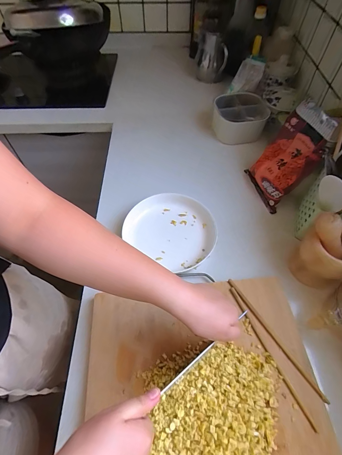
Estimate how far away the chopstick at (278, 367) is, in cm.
41.7
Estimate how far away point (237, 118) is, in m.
0.682
